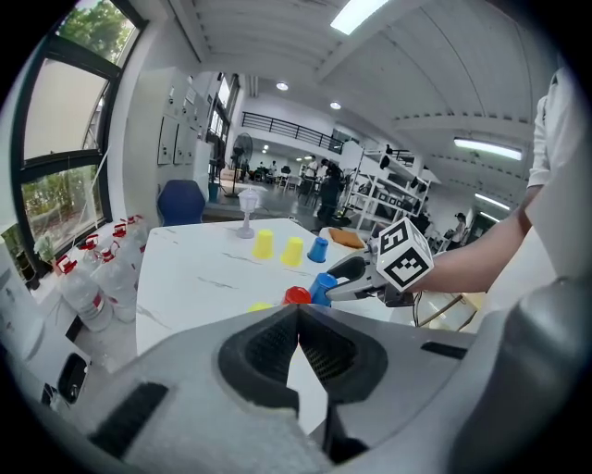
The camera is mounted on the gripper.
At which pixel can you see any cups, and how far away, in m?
column 296, row 295, 0.234 meters
